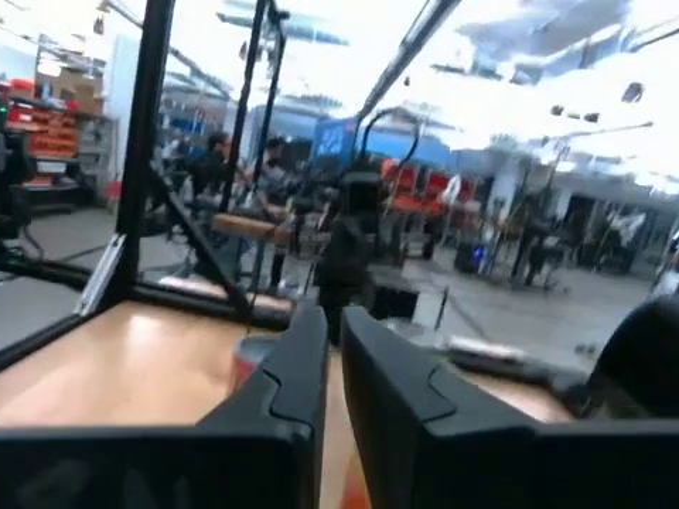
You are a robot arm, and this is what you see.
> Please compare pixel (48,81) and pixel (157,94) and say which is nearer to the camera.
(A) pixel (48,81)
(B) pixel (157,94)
B
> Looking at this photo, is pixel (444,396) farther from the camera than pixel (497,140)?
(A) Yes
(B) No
B
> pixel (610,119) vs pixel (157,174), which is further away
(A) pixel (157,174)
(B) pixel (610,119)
B
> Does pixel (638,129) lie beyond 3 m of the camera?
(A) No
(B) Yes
B
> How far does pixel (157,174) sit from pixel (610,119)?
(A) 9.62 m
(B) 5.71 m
B
